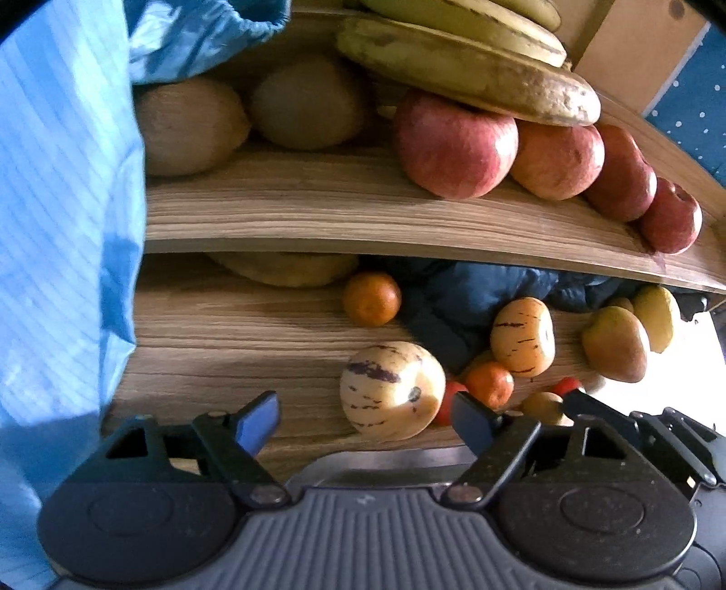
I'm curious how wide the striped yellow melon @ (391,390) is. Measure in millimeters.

Approximately 51 millimeters

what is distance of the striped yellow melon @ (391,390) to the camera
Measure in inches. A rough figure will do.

Approximately 5 inches

